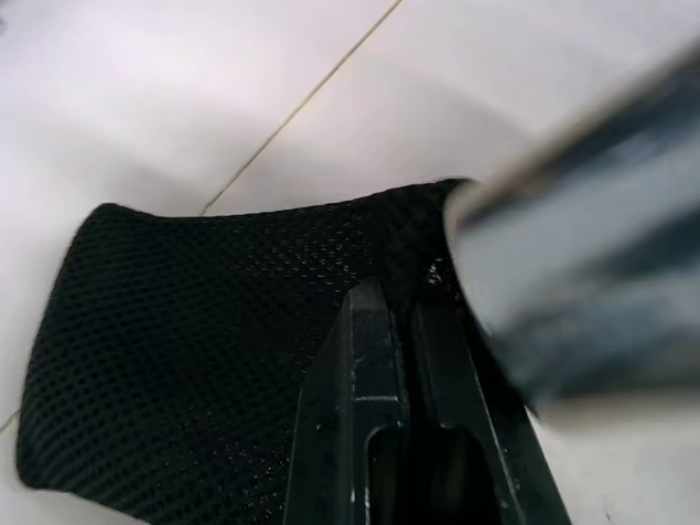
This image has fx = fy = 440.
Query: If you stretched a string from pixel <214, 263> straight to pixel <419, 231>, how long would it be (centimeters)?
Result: 7.9
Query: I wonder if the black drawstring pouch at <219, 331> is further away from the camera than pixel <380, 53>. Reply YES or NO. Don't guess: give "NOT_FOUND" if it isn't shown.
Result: NO
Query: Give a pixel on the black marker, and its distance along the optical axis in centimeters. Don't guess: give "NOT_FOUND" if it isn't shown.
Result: NOT_FOUND
